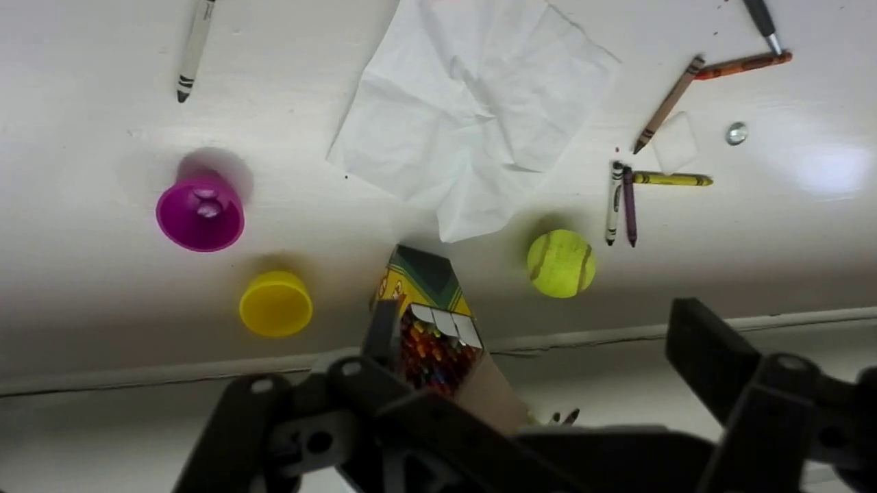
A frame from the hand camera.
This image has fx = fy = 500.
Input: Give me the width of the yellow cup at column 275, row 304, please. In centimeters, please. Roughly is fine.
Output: 6 centimeters.
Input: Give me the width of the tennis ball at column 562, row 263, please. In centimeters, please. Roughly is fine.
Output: 6 centimeters.
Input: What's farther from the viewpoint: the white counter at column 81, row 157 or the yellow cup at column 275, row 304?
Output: The yellow cup.
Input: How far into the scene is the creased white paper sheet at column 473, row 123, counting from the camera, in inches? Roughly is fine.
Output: 15 inches.
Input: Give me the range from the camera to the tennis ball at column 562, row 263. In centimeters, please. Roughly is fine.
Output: 43 centimeters.
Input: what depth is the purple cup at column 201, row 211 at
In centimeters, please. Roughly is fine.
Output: 39 centimeters.
